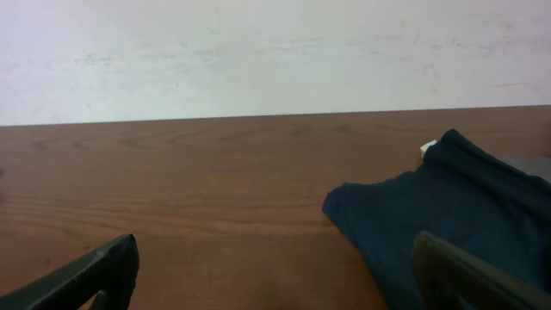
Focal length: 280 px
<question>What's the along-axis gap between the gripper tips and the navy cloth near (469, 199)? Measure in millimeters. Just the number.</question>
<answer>208</answer>
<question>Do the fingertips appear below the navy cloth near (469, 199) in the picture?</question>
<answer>yes</answer>
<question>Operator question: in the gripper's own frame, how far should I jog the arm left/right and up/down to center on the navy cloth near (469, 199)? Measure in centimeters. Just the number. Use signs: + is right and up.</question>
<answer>23.3, -11.5</answer>
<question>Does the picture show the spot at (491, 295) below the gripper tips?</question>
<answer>yes</answer>
